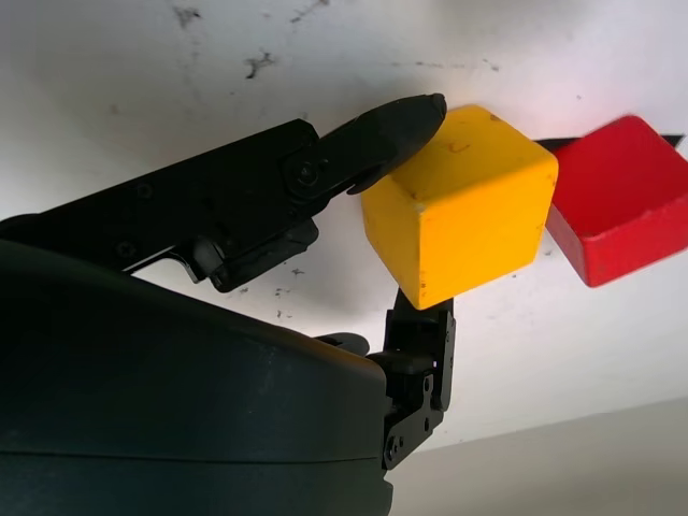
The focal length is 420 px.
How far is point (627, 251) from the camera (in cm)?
17.1
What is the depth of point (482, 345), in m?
0.354
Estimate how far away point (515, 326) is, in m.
0.337
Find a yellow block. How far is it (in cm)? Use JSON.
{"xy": [455, 219], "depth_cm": 12.5}
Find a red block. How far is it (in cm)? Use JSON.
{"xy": [617, 219], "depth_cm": 16.0}
